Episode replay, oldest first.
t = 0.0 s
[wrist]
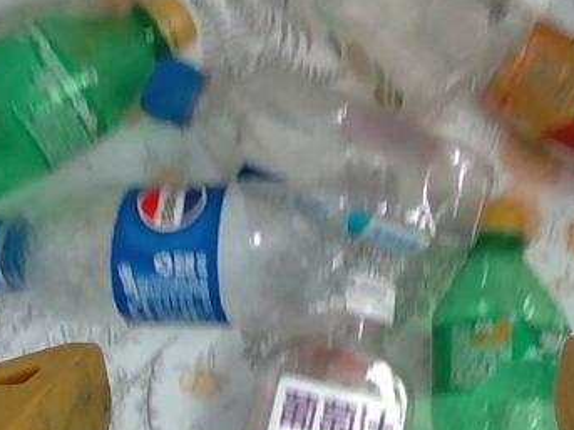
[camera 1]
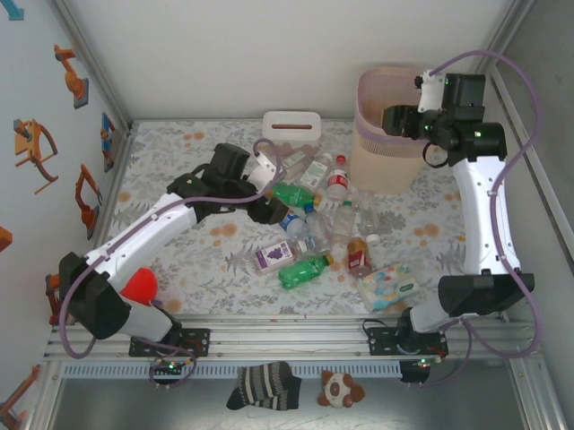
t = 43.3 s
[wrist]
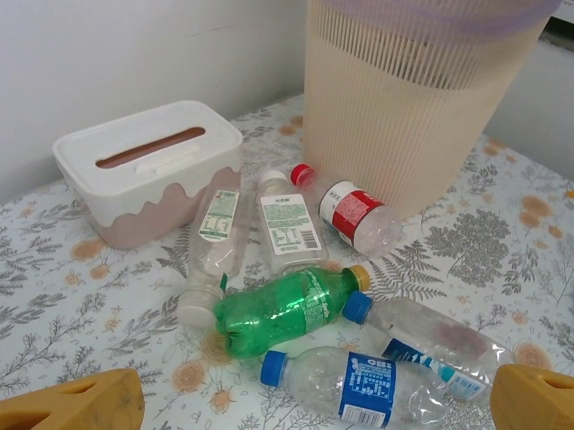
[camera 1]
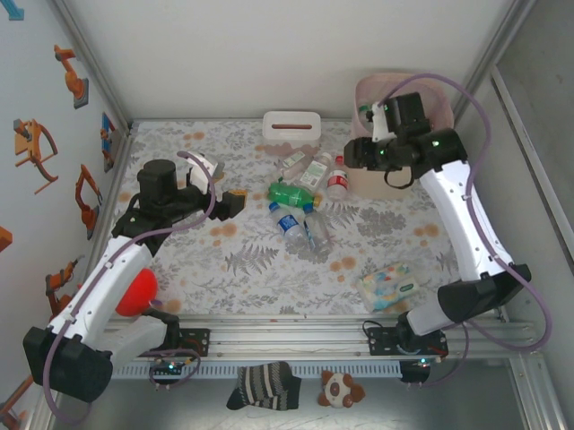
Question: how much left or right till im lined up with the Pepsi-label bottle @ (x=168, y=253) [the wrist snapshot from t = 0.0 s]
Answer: About 6 centimeters left.

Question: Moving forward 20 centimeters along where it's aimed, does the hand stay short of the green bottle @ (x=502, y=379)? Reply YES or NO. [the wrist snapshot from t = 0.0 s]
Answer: NO

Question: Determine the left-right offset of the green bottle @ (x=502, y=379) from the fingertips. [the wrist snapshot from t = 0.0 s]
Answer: For the green bottle @ (x=502, y=379): 7 centimeters right.

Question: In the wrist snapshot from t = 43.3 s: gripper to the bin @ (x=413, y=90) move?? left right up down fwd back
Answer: Move 10 centimeters right, 4 centimeters up and 36 centimeters forward.

